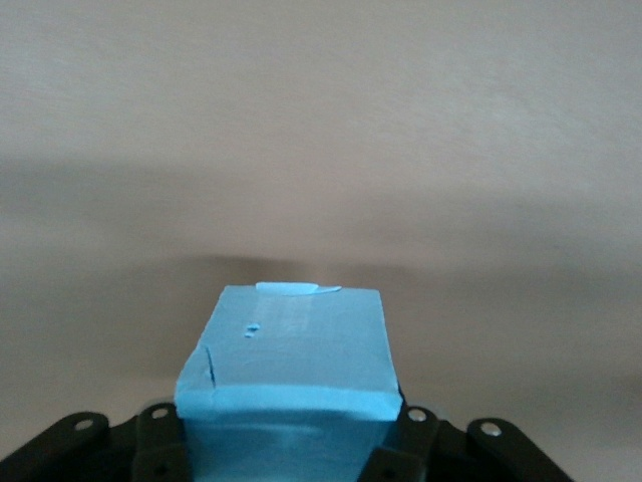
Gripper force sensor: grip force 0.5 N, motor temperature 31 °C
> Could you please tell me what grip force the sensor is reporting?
0.5 N
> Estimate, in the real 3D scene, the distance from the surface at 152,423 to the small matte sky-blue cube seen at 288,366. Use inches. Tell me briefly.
About 1.6 inches, straight-line.
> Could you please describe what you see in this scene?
A light blue, box-like block sits between the black fingers of a gripper at the bottom of the view. Behind it is a plain, greyish-beige surface with soft, blurry shadows across it.
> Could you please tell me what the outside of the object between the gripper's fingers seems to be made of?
Paper or tape
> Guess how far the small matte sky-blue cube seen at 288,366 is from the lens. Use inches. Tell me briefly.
Estimated at 4.7 inches.
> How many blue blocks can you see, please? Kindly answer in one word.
One
